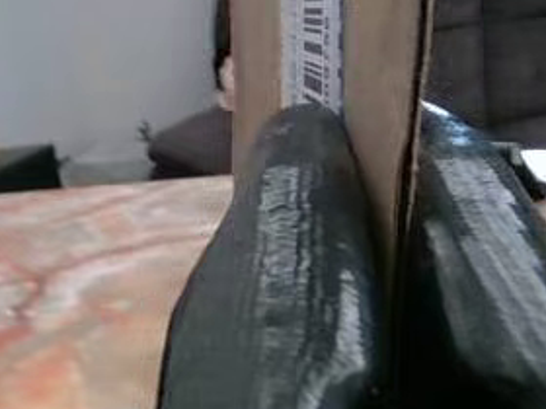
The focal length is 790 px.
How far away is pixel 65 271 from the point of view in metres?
0.666

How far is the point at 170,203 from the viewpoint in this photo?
827 mm

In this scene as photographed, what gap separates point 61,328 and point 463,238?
0.517 meters

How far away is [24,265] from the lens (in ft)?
2.279

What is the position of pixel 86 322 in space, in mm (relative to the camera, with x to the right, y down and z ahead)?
(-131, 83, 552)

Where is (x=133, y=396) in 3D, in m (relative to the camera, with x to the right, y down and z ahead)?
(-0.078, 0.107, 0.443)

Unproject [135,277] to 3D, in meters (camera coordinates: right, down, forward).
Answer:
(-0.109, 0.058, 0.626)

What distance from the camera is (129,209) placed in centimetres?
83.4

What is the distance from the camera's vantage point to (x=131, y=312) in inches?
22.08

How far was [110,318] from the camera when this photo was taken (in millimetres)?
554

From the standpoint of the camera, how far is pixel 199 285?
2.61 inches

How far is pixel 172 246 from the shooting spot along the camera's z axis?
690 mm

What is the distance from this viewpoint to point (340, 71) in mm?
99

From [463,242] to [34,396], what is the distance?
0.435 metres
